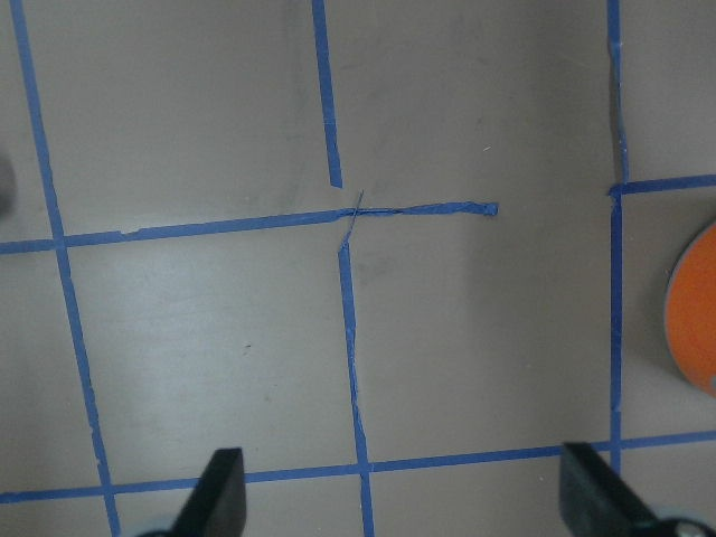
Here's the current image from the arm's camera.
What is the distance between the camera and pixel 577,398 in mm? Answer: 473 mm or so.
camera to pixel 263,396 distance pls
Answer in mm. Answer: It's about 472 mm away.
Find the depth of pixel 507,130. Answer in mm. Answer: Close to 429 mm.
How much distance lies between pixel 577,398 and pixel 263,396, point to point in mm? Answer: That's roughly 286 mm.
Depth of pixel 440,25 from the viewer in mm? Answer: I'd say 414 mm.
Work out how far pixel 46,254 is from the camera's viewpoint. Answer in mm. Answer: The camera is 447 mm from pixel 46,254.
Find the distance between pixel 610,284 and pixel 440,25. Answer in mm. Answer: The distance is about 263 mm.
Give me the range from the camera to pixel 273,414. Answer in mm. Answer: Approximately 475 mm.
